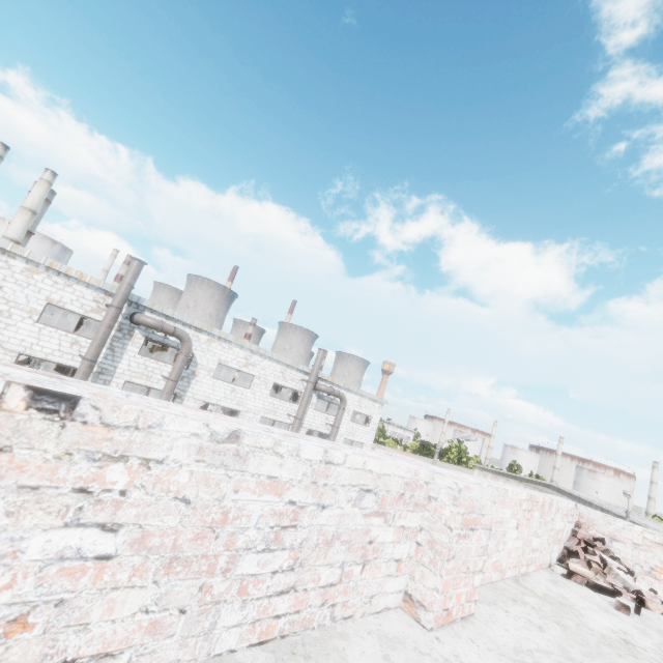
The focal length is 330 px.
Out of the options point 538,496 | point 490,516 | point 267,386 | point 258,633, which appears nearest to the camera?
point 258,633

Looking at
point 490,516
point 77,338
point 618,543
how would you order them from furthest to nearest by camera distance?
point 77,338
point 618,543
point 490,516

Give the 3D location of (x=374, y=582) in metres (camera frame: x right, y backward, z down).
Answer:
(0.24, -1.81, 1.38)

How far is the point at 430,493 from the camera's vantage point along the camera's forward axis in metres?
2.12

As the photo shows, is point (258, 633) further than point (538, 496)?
No

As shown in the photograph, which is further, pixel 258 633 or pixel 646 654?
pixel 646 654

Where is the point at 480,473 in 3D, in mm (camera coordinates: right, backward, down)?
(18008, -40156, 17255)

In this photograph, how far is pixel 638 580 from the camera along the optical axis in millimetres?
4195

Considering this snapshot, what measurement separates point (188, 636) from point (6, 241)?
64.7 ft

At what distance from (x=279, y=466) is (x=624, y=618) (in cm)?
412

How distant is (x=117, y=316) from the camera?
1650 centimetres

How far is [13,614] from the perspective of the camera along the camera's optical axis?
0.85 meters

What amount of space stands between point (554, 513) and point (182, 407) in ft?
15.6

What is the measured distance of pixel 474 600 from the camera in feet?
7.27

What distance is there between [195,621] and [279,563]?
345 millimetres

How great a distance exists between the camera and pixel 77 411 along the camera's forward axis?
908 millimetres

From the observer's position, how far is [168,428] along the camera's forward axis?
41.9 inches

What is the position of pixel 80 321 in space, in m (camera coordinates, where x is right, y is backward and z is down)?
(-23.59, -31.12, -0.92)

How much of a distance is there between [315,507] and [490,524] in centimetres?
154

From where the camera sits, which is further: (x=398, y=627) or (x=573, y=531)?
(x=573, y=531)

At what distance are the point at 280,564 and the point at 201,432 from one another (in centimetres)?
71

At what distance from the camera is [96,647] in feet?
3.19

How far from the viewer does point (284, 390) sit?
7381cm
